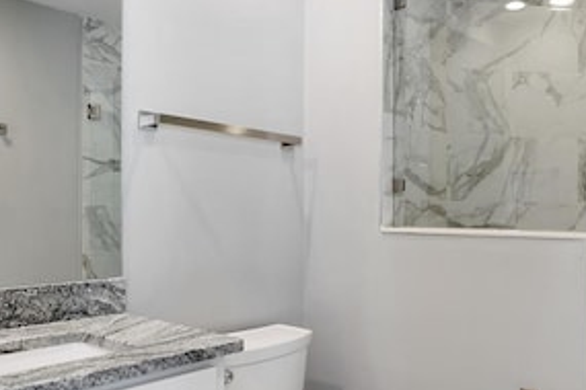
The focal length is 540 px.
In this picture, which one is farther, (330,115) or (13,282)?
(330,115)

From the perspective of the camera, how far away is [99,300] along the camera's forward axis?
1725 mm

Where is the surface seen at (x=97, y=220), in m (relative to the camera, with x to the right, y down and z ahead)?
(-0.54, 0.08, 1.75)

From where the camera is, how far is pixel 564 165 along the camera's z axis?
173cm

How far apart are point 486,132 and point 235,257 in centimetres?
101

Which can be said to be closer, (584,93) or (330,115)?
(584,93)

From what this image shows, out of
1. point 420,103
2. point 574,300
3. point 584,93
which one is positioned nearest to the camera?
point 574,300

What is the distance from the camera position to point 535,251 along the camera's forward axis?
1470 millimetres

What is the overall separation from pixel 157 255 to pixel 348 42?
1.03 m

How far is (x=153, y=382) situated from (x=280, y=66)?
1.33m

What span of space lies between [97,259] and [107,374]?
0.66m

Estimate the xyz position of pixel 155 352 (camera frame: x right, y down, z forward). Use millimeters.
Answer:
(-280, 343, 1253)

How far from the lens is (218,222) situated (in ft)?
6.50

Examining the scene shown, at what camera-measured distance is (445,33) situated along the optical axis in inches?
79.5

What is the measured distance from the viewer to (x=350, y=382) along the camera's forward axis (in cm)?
199

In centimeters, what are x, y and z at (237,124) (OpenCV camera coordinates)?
(-17, -25, 204)

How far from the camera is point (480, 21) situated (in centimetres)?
195

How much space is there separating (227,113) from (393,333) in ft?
3.17

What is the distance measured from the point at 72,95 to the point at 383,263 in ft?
3.54

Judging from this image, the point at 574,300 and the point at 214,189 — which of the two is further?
the point at 214,189

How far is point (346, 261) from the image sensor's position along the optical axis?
2.04 metres

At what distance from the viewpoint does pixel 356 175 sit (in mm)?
2035

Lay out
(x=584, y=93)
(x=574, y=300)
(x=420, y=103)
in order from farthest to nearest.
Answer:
(x=420, y=103), (x=584, y=93), (x=574, y=300)
